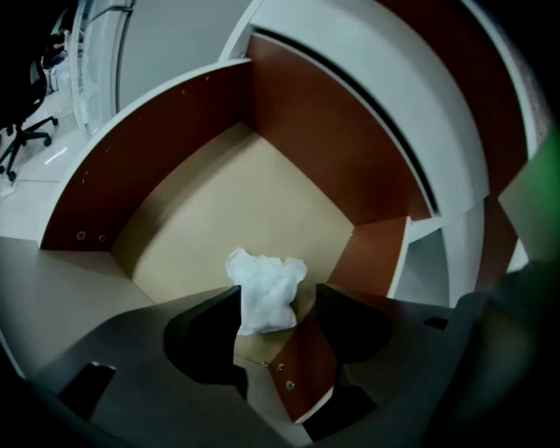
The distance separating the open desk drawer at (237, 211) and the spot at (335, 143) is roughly 152 mm.
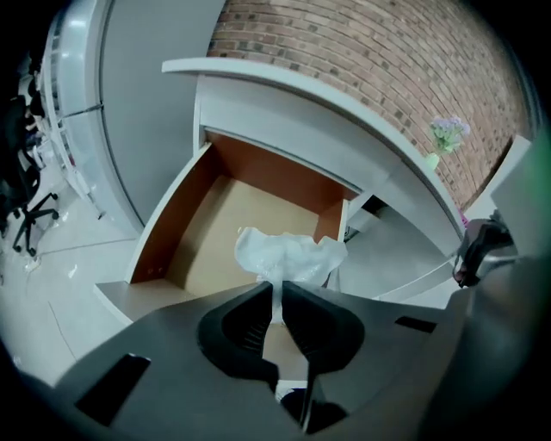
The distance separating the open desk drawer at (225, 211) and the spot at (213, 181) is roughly 85 mm.
